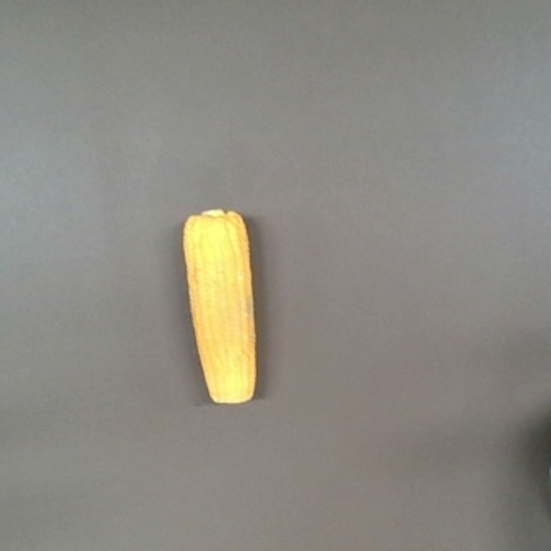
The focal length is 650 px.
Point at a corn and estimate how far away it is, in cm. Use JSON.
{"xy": [213, 235], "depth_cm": 48.9}
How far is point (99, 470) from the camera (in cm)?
57.1
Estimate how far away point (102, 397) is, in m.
0.558
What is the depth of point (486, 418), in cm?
56.7
